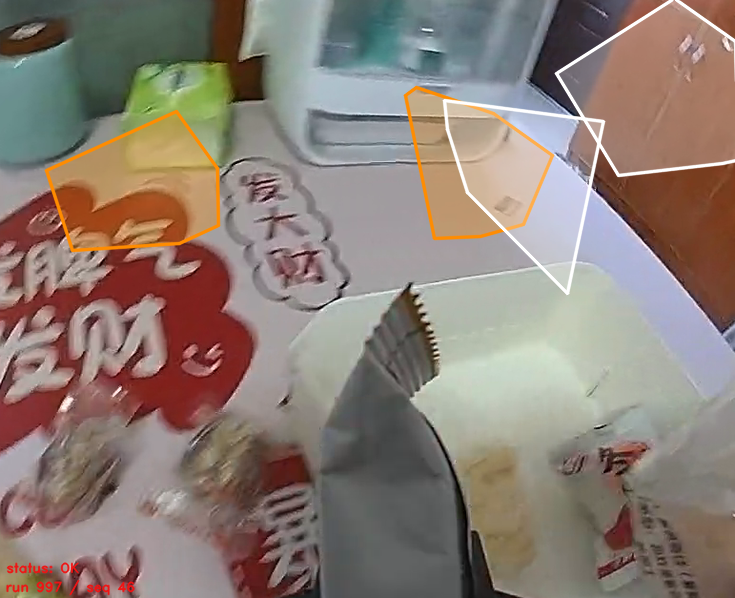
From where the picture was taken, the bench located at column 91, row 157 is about 54 centimetres away.
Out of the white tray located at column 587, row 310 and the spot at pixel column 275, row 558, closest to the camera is the spot at pixel column 275, row 558.
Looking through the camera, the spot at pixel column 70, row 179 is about 51 centimetres away.
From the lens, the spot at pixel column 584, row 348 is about 42 centimetres away.
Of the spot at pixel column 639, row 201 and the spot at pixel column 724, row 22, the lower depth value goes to the spot at pixel column 724, row 22.
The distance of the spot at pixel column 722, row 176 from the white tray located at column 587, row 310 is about 162 centimetres.
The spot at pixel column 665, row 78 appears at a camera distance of 176 centimetres.
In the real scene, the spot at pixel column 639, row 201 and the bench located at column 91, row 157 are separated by 192 centimetres, point to point.
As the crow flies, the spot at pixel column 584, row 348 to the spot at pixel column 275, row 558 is 27 centimetres.
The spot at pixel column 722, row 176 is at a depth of 163 centimetres.
